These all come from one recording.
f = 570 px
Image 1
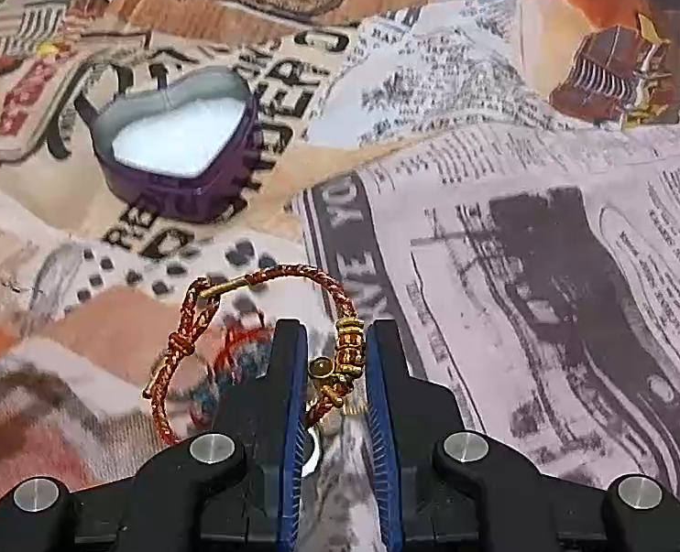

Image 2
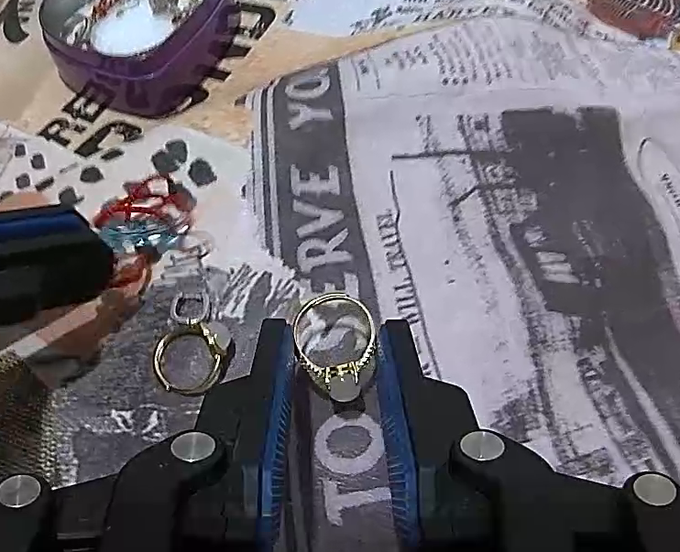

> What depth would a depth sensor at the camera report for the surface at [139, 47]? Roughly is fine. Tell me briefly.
The camera is 232 millimetres from the surface at [139, 47].
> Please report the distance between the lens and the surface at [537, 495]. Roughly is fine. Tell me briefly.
It's 71 millimetres away.
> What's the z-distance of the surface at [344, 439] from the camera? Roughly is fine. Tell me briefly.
I'd say 128 millimetres.
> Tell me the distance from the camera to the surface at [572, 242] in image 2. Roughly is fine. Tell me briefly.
The surface at [572, 242] in image 2 sits about 171 millimetres away.
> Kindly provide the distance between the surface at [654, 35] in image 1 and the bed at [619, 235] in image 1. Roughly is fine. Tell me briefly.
Estimated: 362 millimetres.
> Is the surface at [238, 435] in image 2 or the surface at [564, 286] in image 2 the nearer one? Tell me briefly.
The surface at [238, 435] in image 2 is closest.
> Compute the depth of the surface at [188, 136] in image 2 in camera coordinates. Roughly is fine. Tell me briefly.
Around 180 millimetres.
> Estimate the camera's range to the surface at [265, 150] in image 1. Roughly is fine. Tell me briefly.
Around 335 millimetres.
